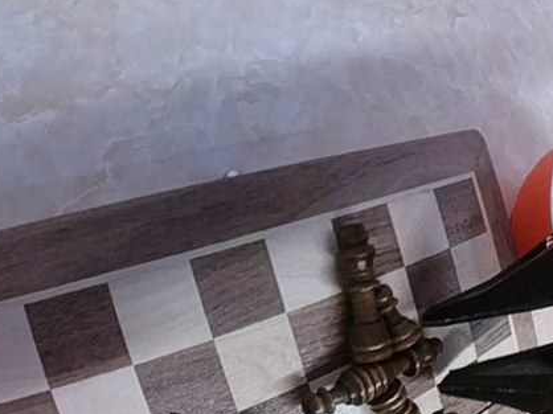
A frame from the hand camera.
1. Find out if the surface at x=39, y=307 is farther than 3in from the camera
Yes
2. Answer this for the image: the surface at x=490, y=121 closer to the camera than the surface at x=275, y=13?
No
3. Between the surface at x=409, y=180 and the surface at x=364, y=322, which is further from where the shot was taken? Answer in a sentence.
Between the surface at x=409, y=180 and the surface at x=364, y=322, the one that lies farther from the camera is the surface at x=409, y=180.
4. How far is the surface at x=224, y=17 from where the picture was taken? Give it in inches. Answer in a sentence.
Looking through the camera, the surface at x=224, y=17 is about 8.5in away.
5. Depth reading at the surface at x=29, y=147? Give it in inches. Answer in a sentence.
From the viewpoint of this photo, the surface at x=29, y=147 is 6.7in away.
